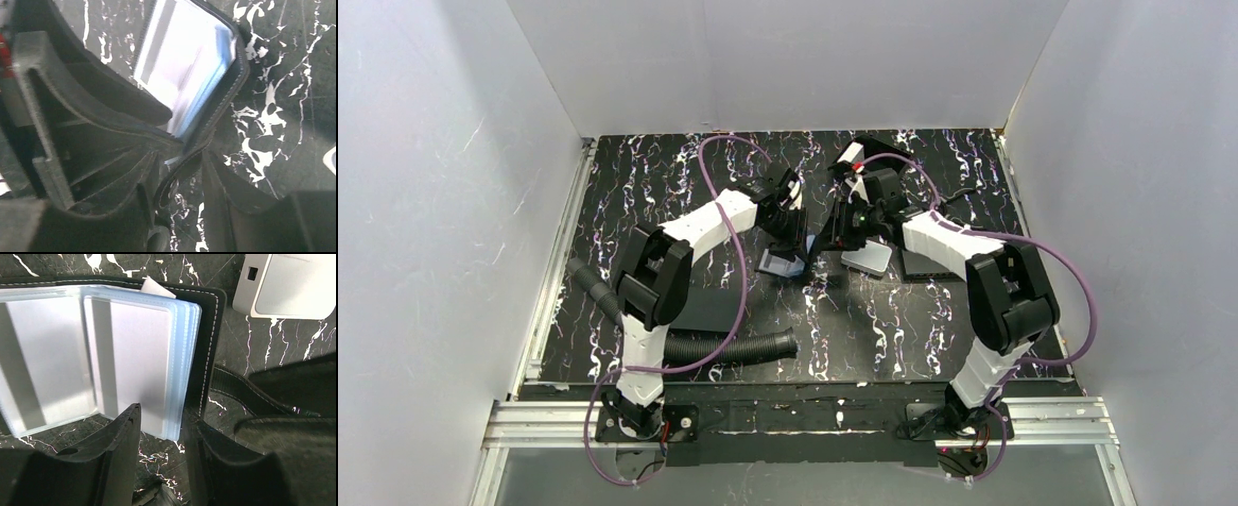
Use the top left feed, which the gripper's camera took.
**Check whether the end effector's approach axis comes within 2 inches of the holder at 233,88. Answer yes or no.**
Yes.

**How far away along the pointing direction is the holder at 233,88 from the gripper fingertips (inches)?**
~1.8 inches.

